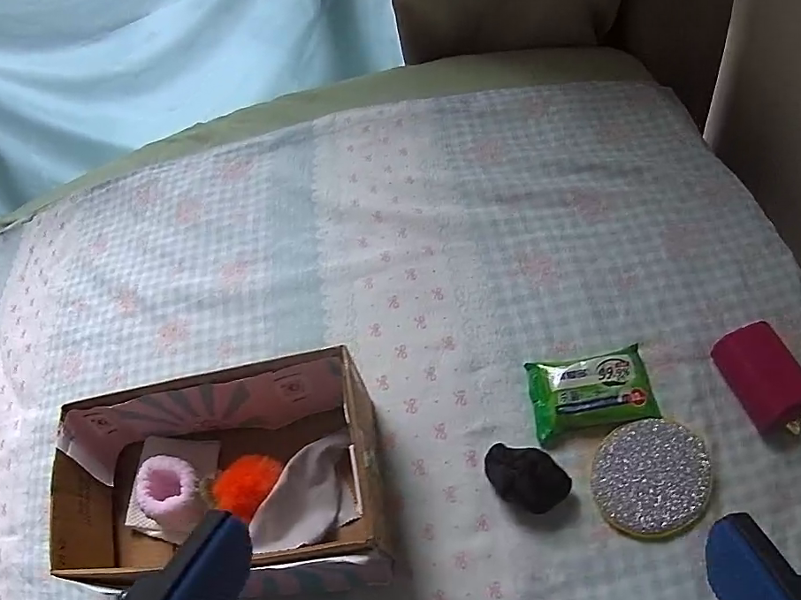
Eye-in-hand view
Input: In 'from the camera, the red pouch is on the ___ of the black scrunchie', which option is incorrect, right or left?
Output: Left.
Input: Scrolling through this picture from its upper end, which of the black scrunchie or the blue-and-pink checked spread do you come across first?
Output: The blue-and-pink checked spread.
Input: To close the gap between the green wipes pack and the red pouch by moving only the green wipes pack, which way should the arm slide it in the image, left or right?
Output: Right.
Input: The round glittery sponge should sit in the middle of the final image. Adding canvas is not allowed, only trimming: which side, right or left?
Output: Left.
Input: After turning the picture upside down, would the green wipes pack end up nearer the top edge than the blue-and-pink checked spread?
Output: Yes.
Input: Which way should the orange pompom slide to reach the nearer side edge of the photo, left or right?
Output: Left.
